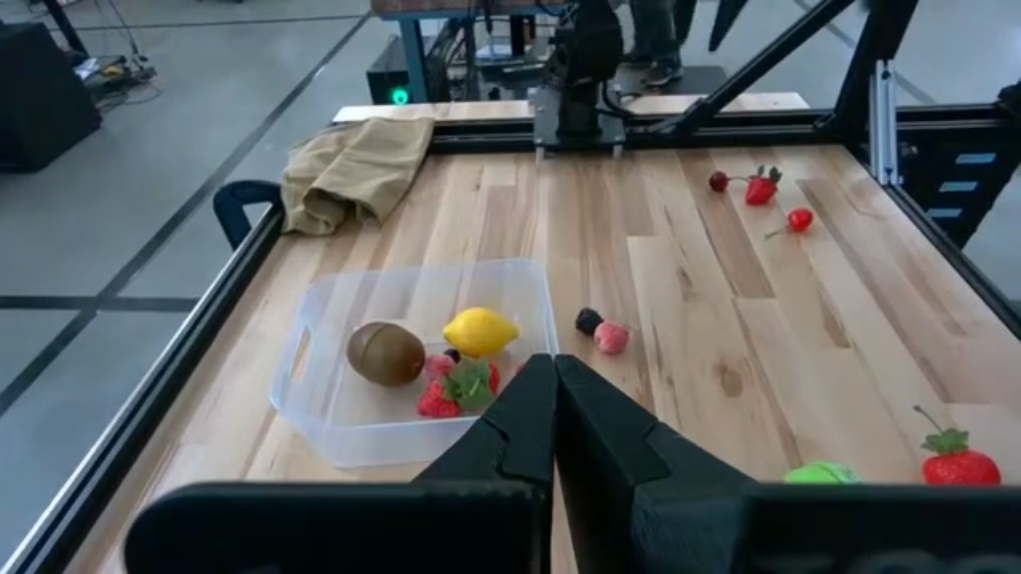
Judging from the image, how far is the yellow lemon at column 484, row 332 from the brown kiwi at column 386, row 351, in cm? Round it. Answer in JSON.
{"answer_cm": 8}
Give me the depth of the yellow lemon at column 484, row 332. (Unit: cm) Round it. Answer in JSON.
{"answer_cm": 43}
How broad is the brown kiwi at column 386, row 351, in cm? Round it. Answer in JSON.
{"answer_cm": 6}
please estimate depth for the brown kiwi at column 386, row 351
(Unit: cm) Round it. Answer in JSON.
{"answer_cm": 42}
